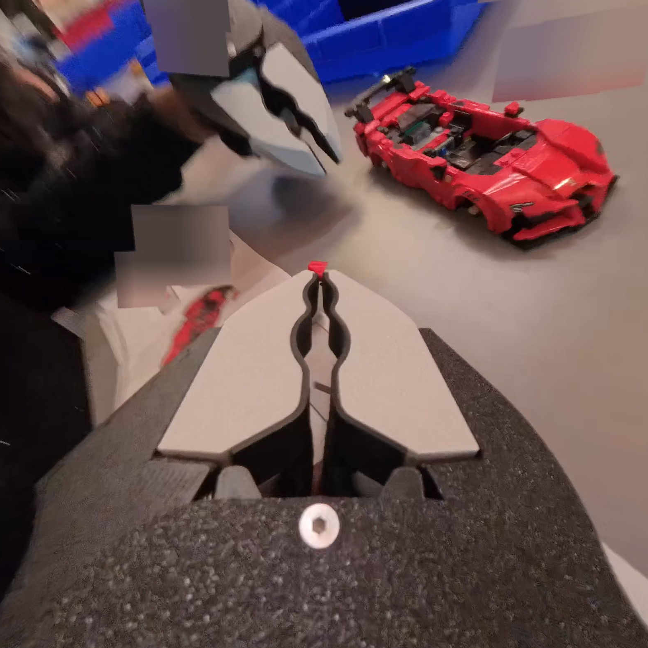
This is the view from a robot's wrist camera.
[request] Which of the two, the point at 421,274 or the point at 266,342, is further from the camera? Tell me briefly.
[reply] Probably the point at 421,274.
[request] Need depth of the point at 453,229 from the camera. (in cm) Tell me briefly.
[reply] 19.9 centimetres, roughly.
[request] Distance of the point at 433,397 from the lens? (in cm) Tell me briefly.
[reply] Looks like 7.7 centimetres.
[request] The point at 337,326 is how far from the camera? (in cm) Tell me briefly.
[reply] The depth is 9.8 centimetres.
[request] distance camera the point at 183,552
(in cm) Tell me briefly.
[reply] Close to 5.0 centimetres.
